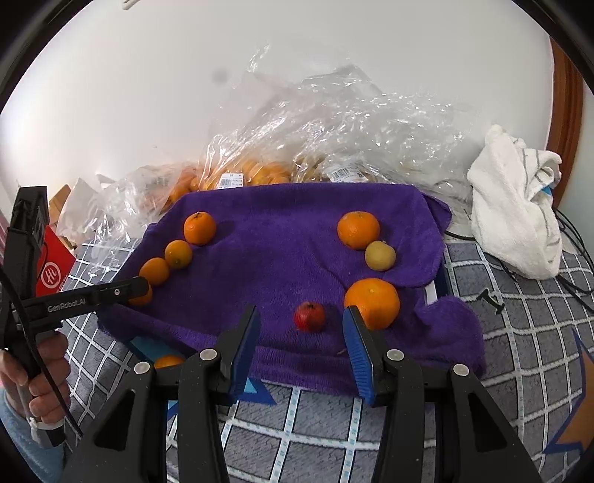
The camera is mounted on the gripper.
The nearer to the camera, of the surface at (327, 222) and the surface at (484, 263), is the surface at (484, 263).
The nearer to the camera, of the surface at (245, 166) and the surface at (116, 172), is the surface at (245, 166).
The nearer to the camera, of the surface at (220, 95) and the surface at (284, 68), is the surface at (284, 68).
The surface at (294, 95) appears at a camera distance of 30 centimetres.
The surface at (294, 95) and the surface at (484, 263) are 34 centimetres apart.
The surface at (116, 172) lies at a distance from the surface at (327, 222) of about 65 centimetres.
